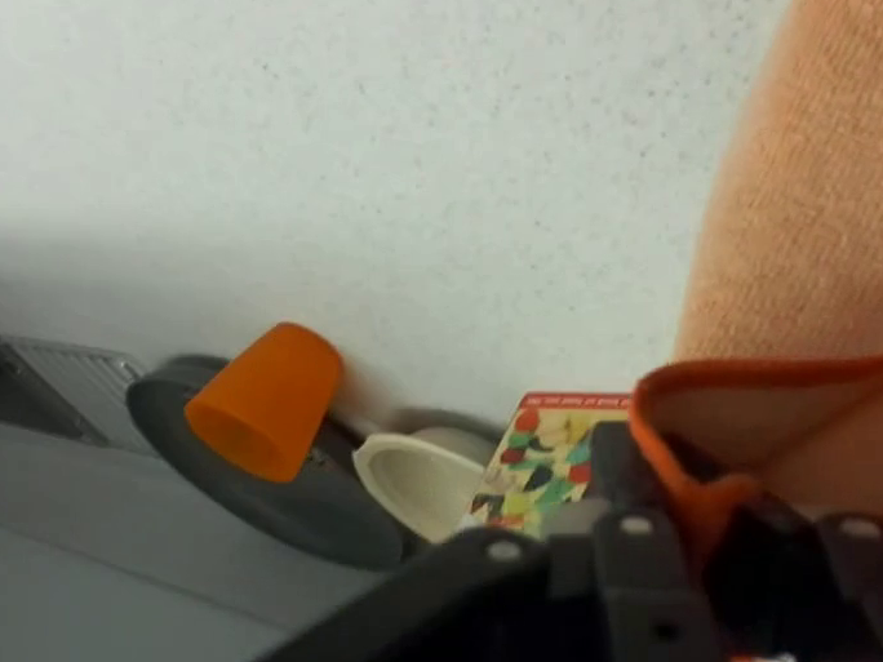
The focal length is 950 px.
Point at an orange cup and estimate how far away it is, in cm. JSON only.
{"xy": [258, 408], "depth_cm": 54.9}
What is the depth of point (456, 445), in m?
0.568
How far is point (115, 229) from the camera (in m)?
0.607
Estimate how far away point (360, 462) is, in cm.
63.4
